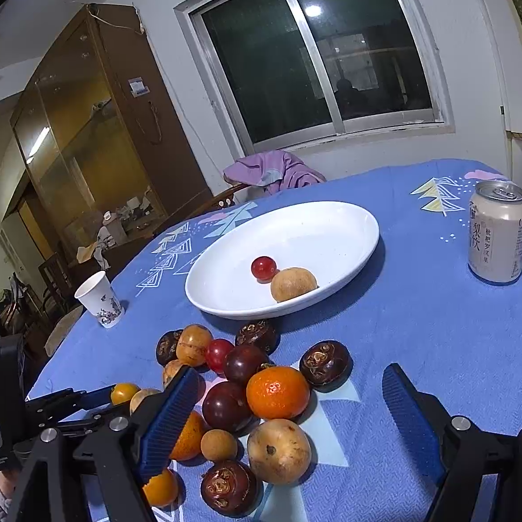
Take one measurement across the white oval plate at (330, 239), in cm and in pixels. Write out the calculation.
Physical span ≈ 24.5 cm
Opposite edges: (186, 293), (379, 229)
Span in the image = √((379 − 186)² + (293 − 229)²) = 203 px
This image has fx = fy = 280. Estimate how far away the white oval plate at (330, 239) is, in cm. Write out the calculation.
Distance from the camera = focal length × physical span ÷ span in the image = 280 × 24.5 ÷ 203 = 33.8 cm
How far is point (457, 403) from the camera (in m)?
0.158
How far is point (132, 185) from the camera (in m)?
1.172
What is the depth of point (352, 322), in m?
0.254
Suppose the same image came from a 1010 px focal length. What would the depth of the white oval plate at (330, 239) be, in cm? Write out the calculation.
Distance from the camera = focal length × physical span ÷ span in the image = 1010 × 24.5 ÷ 203 = 121.9 cm
